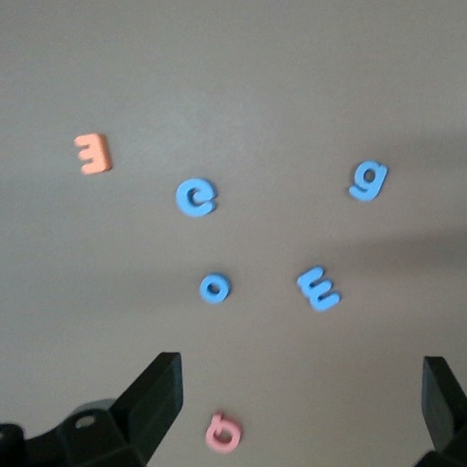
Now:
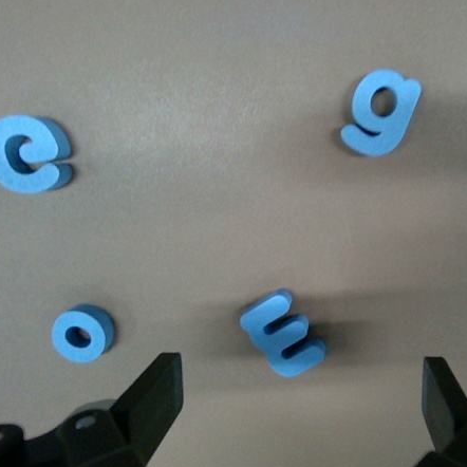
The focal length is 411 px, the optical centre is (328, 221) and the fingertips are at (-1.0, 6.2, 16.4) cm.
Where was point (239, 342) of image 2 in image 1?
[295, 292]
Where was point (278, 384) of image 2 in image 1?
[315, 314]
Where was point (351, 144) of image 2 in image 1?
[354, 195]
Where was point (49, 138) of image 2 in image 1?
[208, 189]
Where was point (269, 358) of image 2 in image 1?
[311, 301]
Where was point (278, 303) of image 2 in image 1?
[316, 272]
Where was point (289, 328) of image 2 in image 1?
[321, 285]
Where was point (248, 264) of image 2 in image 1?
[301, 252]
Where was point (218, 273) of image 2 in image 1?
[286, 256]
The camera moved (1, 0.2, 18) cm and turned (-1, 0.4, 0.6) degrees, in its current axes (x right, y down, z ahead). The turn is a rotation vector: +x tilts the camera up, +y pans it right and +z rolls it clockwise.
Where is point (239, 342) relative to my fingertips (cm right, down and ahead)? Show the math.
Match in image 1: (295, 292)
Lens distortion: small
Corrected for the turn = (295, 292) rotated by (1, -0.4, -0.6) degrees = (293, 285)
Shift in y = 285 − 342 = -57 px
Pixels from centre = 285 − 221 = 64 px
Depth = (focal length × move down − pixels from centre × move ahead) / shift = (411 × 0.2 − 64 × 18) / (-57) = (82.2 − 1152) / (-57) = -1069.8 / (-57) = 18.8 cm
Right of the camera = (x − centre x) × depth / focal length = (239 − 328) × 18.8 / 411 = -4.1 cm
Down from the camera = (y − centre y) × depth / focal length = (342 − 221) × 18.8 / 411 = 5.5 cm
From the fingertips = (right, down, depth) − fingertips = (-4.1, 5.5, 18.8) − (-1.0, 6.2, 16.4) = (-3.1, -0.7, 2.4) cm
Between the fingers? no
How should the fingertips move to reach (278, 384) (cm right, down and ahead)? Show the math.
Match in image 1: (315, 314)
Lens distortion: small
Corrected for the turn = (315, 314) rotated by (1, -0.4, -0.6) degrees = (313, 307)
Shift in y = 307 − 384 = -77 px
Pixels from centre = 307 − 221 = 86 px
Depth = (focal length × move down − pixels from centre × move ahead) / shift = (411 × 0.2 − 86 × 18) / (-77) = (82.2 − 1548) / (-77) = -1465.8 / (-77) = 19.0 cm
Right of the camera = (x − centre x) × depth / focal length = (278 − 328) × 19.0 / 411 = -2.3 cm
Down from the camera = (y − centre y) × depth / focal length = (384 − 221) × 19.0 / 411 = 7.5 cm
From the fingertips = (right, down, depth) − fingertips = (-2.3, 7.5, 19.0) − (-1.0, 6.2, 16.4) = (-1.3, 1.3, 2.6) cm
Between the fingers? no
